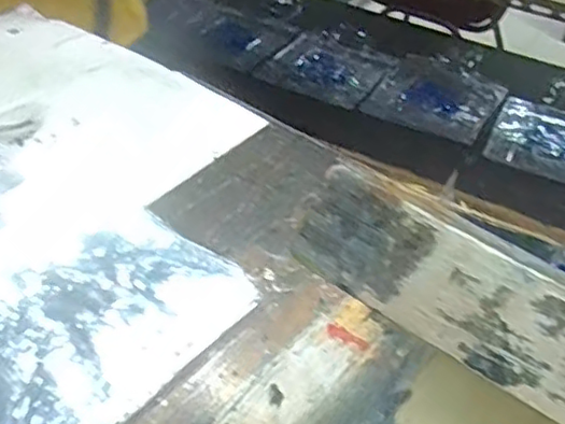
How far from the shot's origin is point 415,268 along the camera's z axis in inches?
8.41

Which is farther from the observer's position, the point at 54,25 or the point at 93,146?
the point at 54,25

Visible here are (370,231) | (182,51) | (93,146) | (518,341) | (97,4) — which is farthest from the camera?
(182,51)

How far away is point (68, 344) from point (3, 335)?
2.18 inches

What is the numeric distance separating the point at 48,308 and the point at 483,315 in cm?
47.9

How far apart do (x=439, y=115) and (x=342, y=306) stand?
0.930 m

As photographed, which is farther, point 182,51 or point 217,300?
point 182,51

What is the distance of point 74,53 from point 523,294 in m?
0.848

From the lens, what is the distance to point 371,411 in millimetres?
537

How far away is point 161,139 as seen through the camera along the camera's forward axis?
791 millimetres

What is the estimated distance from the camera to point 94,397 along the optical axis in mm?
534

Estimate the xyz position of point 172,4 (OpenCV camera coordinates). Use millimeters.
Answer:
(-289, -547, 1790)

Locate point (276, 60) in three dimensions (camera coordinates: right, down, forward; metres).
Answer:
(-0.015, -0.363, 1.623)

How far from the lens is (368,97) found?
1508 mm

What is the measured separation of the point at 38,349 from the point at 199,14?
1.343m

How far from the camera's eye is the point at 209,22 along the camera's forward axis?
1.729 metres

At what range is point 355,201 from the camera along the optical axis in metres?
0.226

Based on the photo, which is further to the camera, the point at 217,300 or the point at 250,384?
the point at 217,300

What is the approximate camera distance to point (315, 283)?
64.2 centimetres

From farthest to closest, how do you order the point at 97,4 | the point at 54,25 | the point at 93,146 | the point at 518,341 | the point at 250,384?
1. the point at 97,4
2. the point at 54,25
3. the point at 93,146
4. the point at 250,384
5. the point at 518,341

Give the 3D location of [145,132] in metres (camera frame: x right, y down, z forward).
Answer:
(-0.161, -0.093, 0.800)

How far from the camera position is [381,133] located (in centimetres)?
143.8

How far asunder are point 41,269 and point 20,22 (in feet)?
1.690
